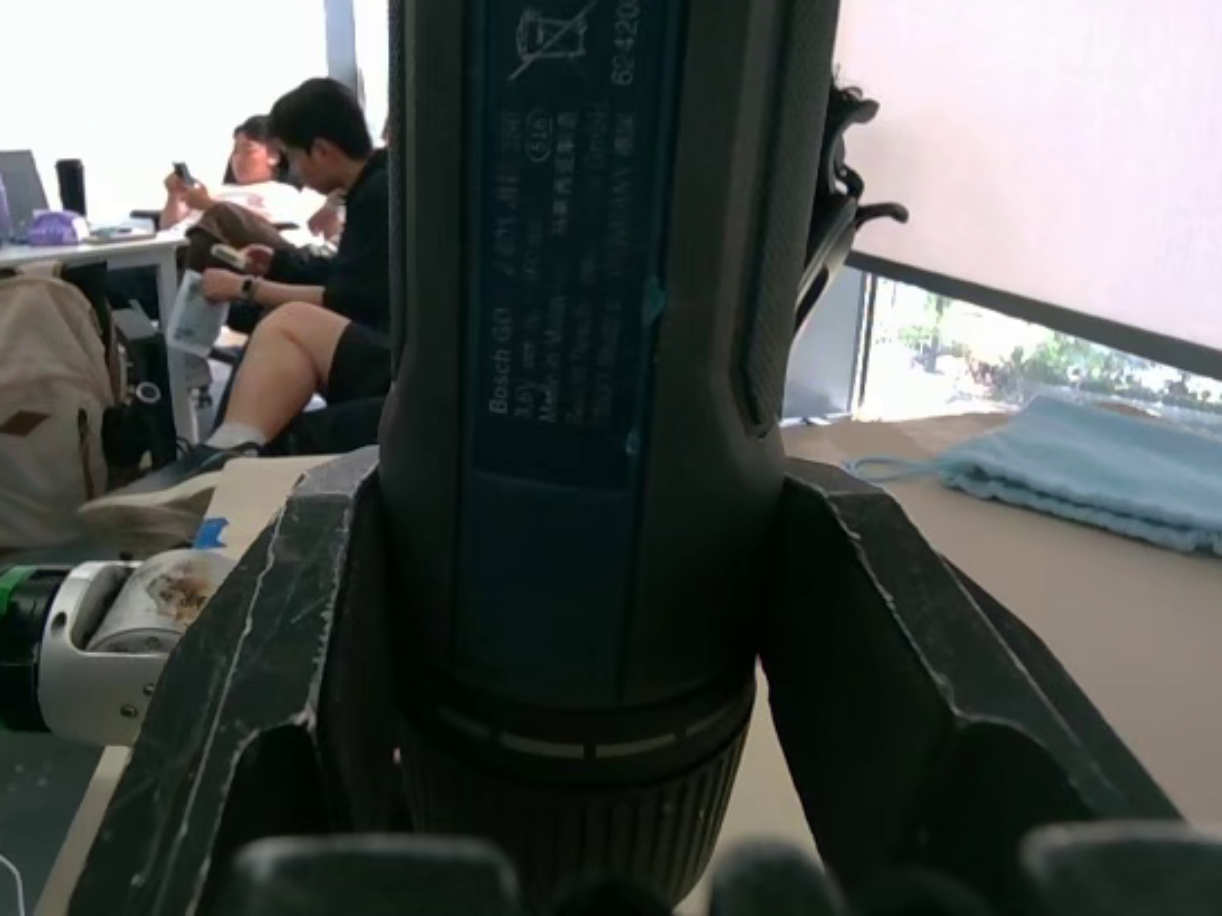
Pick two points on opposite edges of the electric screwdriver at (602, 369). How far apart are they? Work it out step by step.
Real size ≈ 3.1 cm
Opposite edges: (399, 366), (784, 372)
Size in pixels = sqrt((784 - 399)^2 + (372 - 366)^2) = 385 px
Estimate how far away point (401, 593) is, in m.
0.081
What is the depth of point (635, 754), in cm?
7.8
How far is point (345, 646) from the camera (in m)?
0.063
